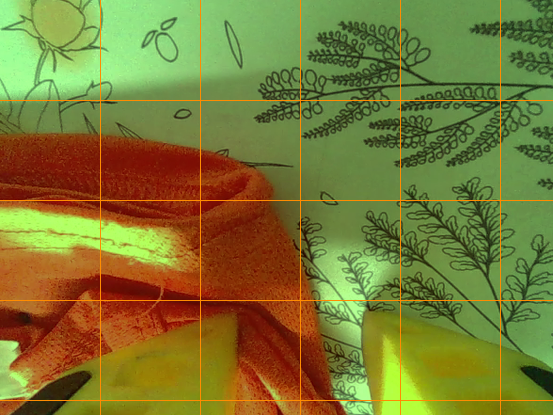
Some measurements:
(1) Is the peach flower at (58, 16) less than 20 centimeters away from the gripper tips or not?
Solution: yes
